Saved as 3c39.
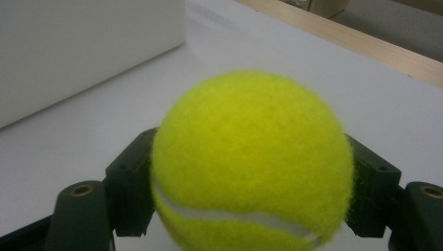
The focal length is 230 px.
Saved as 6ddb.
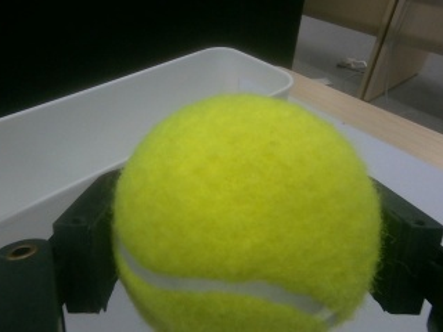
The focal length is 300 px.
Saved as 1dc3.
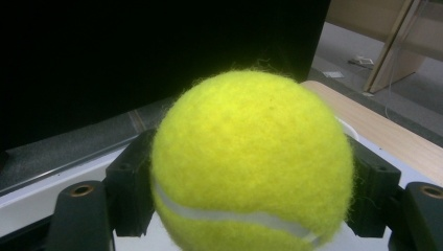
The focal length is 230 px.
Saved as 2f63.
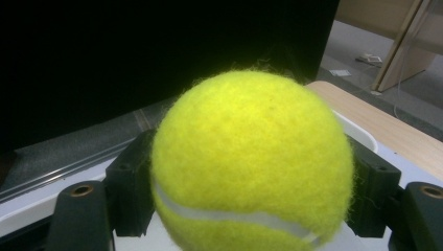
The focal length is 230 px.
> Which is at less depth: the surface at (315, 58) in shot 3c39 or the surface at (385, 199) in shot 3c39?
surface at (385, 199) in shot 3c39
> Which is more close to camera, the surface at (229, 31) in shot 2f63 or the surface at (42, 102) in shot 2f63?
surface at (42, 102) in shot 2f63
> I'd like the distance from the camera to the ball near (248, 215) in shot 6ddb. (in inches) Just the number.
2.0
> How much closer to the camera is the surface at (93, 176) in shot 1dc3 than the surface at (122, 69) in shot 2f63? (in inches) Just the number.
34.0
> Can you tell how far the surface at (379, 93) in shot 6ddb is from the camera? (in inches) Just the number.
67.7
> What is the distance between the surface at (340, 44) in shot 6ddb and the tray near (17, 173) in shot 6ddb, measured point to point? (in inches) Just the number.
97.2
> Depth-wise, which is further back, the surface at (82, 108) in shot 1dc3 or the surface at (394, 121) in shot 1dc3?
surface at (394, 121) in shot 1dc3
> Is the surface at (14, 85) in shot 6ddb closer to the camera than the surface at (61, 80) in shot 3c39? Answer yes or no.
No
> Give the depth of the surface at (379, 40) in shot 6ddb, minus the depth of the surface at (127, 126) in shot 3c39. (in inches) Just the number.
51.2
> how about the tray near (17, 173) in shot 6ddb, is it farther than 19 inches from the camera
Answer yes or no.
No
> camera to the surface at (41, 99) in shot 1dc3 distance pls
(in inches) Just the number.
38.2
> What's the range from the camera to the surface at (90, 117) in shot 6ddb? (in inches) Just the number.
9.1
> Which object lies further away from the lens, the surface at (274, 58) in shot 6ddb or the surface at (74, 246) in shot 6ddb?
surface at (274, 58) in shot 6ddb
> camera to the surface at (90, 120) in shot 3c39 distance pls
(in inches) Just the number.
7.3
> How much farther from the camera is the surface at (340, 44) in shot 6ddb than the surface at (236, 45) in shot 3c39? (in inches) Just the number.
79.0
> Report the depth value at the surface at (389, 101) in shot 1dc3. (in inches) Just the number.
58.1
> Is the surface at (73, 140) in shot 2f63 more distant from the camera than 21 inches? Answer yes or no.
Yes
